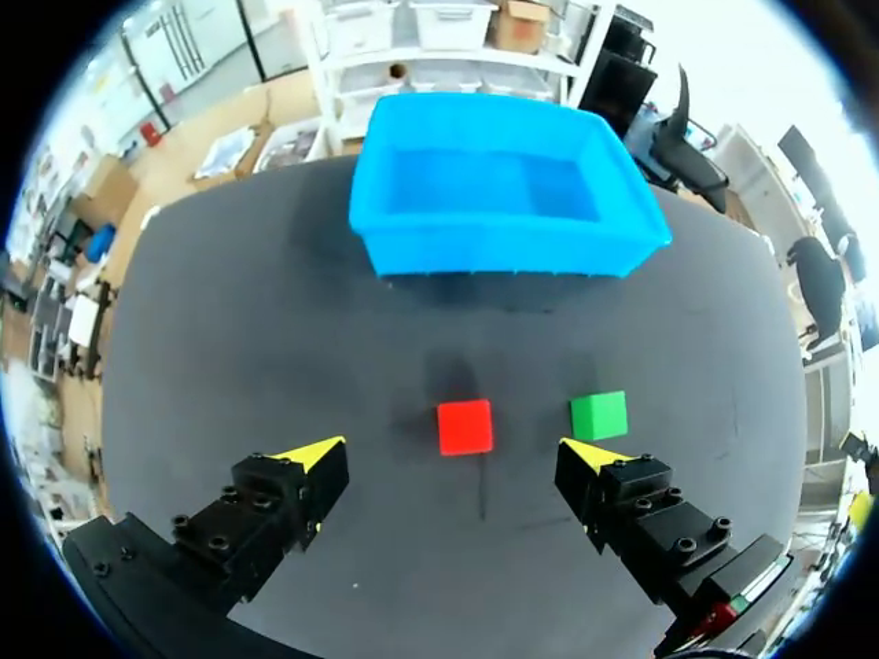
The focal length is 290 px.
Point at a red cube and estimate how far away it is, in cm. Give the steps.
Location: (464, 422)
Edges: (438, 430), (490, 425)
Size in the image = √((490 - 438)² + (430 - 425)²) = 52 px
Real size ≈ 3.0 cm
Depth = focal length × real size / size in the image = 290 × 3.0 / 52 = 16.7 cm
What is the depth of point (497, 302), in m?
0.22
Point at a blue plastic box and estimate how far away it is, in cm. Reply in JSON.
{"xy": [474, 181], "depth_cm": 24.8}
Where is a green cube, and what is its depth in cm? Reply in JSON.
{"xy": [599, 412], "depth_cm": 16.9}
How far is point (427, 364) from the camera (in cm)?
20.0
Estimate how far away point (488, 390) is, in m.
0.20
